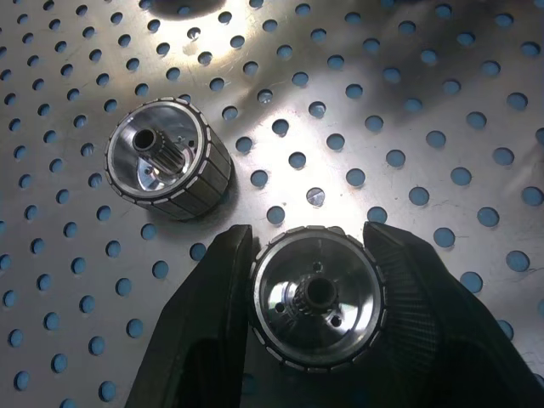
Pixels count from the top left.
The scene depth at point (38, 79) is 15.4 centimetres.
The camera is separated from point (422, 146) by 11.5 centimetres.
The camera sees point (399, 292) at a depth of 8.8 centimetres.
The distance between the lens and point (139, 307) is 11.6 centimetres.
Looking through the camera, point (314, 38) is about 13.5 centimetres away.
The depth of point (482, 133) is 11.2 centimetres.
The estimated distance from point (38, 79) to point (139, 307) is 12.1 centimetres.
